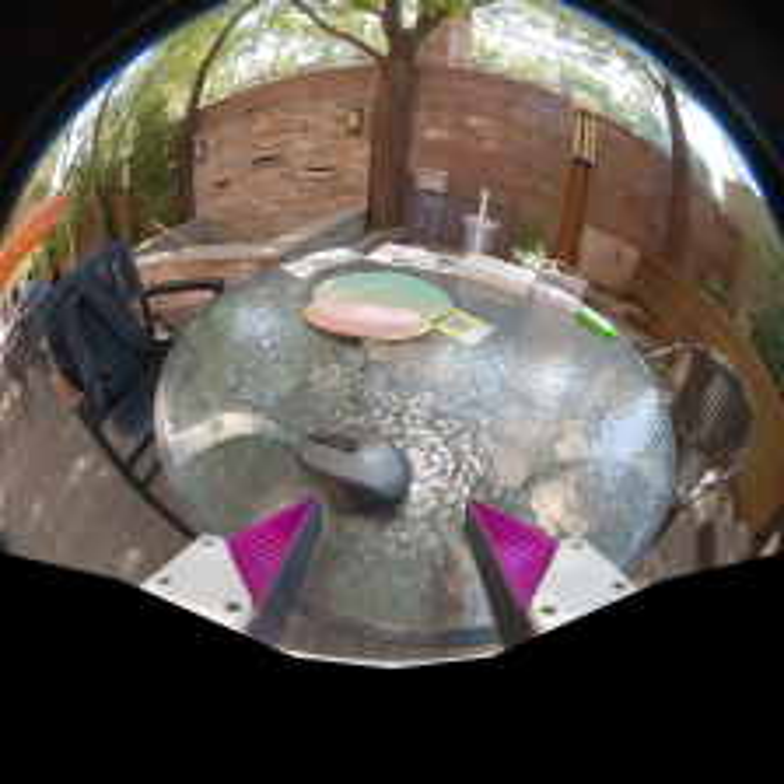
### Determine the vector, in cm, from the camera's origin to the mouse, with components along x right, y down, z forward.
(-2.3, 5.0, 20.8)

